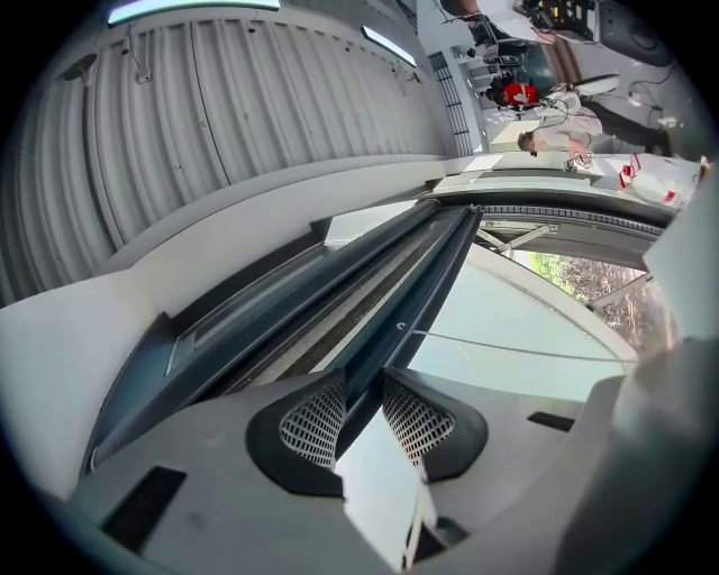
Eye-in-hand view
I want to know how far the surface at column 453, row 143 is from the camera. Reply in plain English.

Along the camera's viewing axis, the surface at column 453, row 143 is 2576 millimeters out.

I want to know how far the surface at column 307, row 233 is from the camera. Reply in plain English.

Along the camera's viewing axis, the surface at column 307, row 233 is 972 millimeters out.

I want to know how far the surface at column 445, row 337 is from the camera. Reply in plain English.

Along the camera's viewing axis, the surface at column 445, row 337 is 277 millimeters out.

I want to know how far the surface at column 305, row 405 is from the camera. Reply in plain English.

Along the camera's viewing axis, the surface at column 305, row 405 is 66 millimeters out.

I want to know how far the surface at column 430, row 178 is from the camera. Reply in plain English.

Along the camera's viewing axis, the surface at column 430, row 178 is 1963 millimeters out.

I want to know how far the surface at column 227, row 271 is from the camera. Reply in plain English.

Along the camera's viewing axis, the surface at column 227, row 271 is 700 millimeters out.

